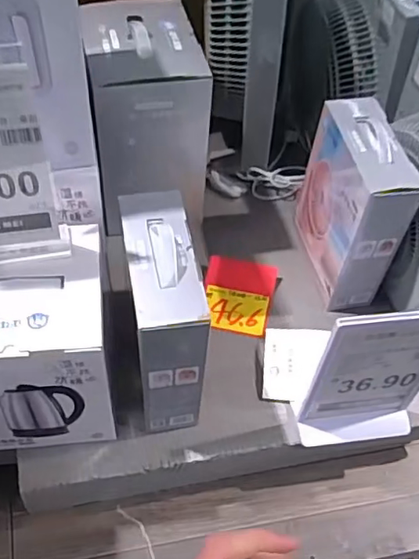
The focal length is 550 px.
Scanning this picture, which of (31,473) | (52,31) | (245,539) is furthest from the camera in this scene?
(31,473)

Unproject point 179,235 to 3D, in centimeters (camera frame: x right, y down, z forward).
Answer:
(-3.5, -4.5, 64.4)

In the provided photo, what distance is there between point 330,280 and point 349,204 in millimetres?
121

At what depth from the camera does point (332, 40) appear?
989mm

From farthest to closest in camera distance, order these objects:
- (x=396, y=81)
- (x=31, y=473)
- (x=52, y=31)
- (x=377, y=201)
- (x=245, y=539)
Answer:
(x=396, y=81) → (x=377, y=201) → (x=31, y=473) → (x=52, y=31) → (x=245, y=539)

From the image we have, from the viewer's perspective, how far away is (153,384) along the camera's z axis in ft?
2.05

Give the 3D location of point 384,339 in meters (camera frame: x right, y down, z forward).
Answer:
(0.195, 0.072, 0.621)

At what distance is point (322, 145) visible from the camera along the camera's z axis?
867 mm

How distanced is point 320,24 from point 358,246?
457 millimetres

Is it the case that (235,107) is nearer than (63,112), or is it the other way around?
(63,112)

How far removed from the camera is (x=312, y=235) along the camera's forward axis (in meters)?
0.91

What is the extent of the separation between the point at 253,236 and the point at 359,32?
0.36 metres

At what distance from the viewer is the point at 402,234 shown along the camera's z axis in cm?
78.3

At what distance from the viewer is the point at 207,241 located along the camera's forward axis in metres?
0.96

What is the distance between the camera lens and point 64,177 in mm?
656

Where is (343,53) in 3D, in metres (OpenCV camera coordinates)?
(0.214, -0.352, 0.987)

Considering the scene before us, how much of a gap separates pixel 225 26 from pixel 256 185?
0.26 meters

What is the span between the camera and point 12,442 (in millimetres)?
657

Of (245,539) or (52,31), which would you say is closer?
(245,539)

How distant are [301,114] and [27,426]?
0.81 meters

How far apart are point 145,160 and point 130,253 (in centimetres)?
22.5

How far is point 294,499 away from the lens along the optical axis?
2.504 feet
